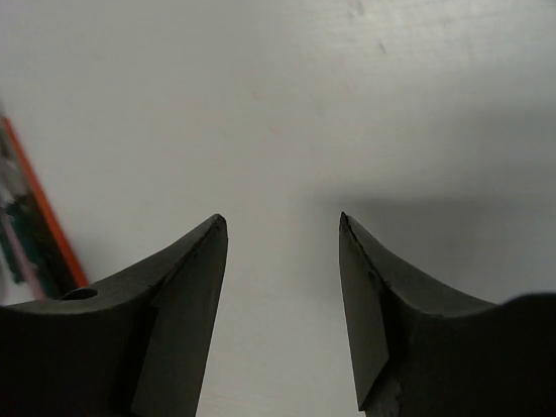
Query: Along the gripper's forward direction, how far do the fingertips have left to the ridged orange chopstick @ (x=80, y=278)? (Unit: cm) Just the number.
Result: 6.6
Query: Is the ridged orange chopstick @ (x=80, y=278) sitting left or right of the fingertips?
Result: left
